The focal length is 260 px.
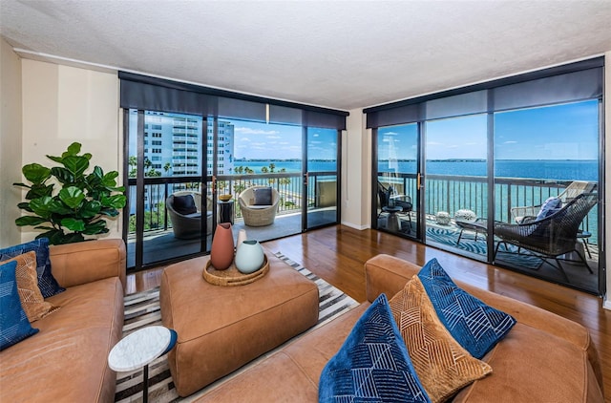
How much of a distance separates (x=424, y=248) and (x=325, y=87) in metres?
2.70

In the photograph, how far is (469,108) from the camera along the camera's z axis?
10.6 feet

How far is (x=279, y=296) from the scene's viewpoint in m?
1.70

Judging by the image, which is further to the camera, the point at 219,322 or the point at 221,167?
the point at 221,167

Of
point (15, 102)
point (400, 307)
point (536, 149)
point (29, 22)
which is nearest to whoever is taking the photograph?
point (400, 307)

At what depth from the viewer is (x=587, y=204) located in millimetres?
2551

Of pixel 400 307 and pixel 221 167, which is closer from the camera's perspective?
pixel 400 307

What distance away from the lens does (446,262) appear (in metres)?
3.30

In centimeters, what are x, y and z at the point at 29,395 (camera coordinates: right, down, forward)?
(-101, 71, 93)

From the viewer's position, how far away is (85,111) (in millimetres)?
2670

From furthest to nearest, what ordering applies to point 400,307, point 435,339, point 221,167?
1. point 221,167
2. point 400,307
3. point 435,339

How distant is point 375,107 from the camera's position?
4.39 meters

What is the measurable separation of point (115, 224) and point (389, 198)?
4032 millimetres

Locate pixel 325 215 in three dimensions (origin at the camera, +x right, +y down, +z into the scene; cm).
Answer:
(39, 28, 509)

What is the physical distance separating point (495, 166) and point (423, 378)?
3243 mm

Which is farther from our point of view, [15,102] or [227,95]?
[227,95]

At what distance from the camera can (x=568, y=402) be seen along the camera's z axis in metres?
0.66

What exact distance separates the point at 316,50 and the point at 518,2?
1408 mm

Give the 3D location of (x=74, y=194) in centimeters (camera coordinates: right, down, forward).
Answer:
(-191, -6, 212)

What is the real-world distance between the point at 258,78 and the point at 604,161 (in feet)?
11.6

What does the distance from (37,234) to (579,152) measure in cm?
550

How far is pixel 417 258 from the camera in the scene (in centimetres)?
342

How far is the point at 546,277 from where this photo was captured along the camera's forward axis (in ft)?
9.14
